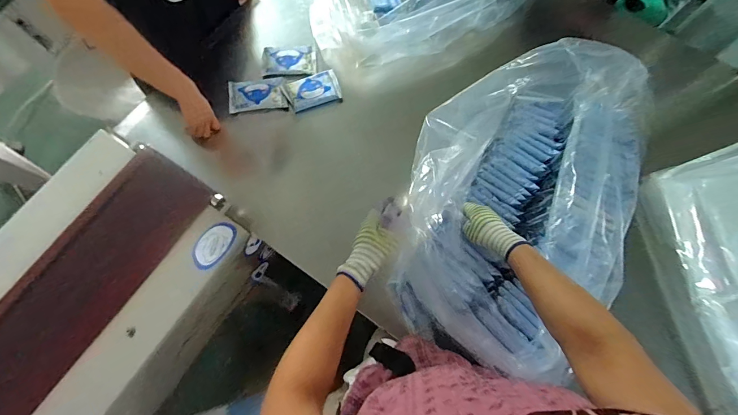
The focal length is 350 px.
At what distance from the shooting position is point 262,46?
95.1 centimetres

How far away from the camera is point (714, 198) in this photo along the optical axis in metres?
0.82

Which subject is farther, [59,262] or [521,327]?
[59,262]

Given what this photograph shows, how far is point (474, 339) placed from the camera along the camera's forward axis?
535 mm

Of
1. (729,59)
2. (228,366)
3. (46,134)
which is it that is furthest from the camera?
(46,134)

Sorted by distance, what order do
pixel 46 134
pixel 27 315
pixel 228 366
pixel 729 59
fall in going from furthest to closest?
1. pixel 46 134
2. pixel 228 366
3. pixel 729 59
4. pixel 27 315

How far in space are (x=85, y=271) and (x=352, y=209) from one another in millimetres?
916

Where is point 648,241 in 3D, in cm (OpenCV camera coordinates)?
(63.6, 7.7, 79.5)

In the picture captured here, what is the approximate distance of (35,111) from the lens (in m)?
1.56

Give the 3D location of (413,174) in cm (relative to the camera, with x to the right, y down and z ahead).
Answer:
(8.0, -5.9, 63.2)

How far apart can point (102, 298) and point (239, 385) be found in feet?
2.57

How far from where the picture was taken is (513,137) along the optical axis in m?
0.79

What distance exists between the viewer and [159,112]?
829 mm

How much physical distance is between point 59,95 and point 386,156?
41.13 inches

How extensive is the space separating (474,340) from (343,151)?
95.6cm

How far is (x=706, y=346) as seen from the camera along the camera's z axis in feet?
2.32

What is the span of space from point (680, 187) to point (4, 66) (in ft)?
6.62

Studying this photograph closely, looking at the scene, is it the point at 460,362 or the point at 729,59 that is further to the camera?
the point at 729,59

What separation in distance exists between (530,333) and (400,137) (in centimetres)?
80.4

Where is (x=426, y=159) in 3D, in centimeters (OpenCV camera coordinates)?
(10.3, -8.6, 62.1)

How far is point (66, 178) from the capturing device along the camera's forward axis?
75.1cm

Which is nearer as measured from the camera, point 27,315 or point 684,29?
point 27,315

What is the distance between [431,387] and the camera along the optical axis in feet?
1.08
